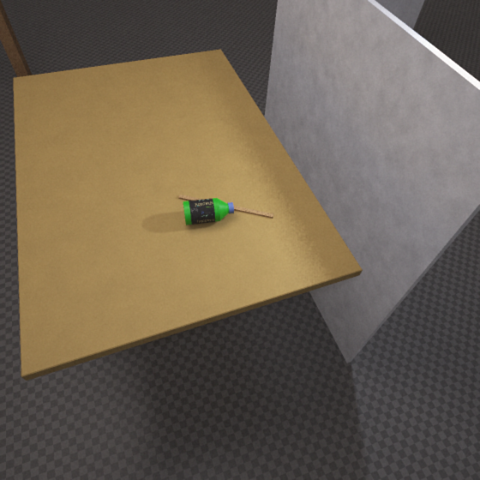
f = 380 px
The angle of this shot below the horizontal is 54°.
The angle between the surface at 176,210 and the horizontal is 0°.
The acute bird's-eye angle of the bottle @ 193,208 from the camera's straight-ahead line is 76°.
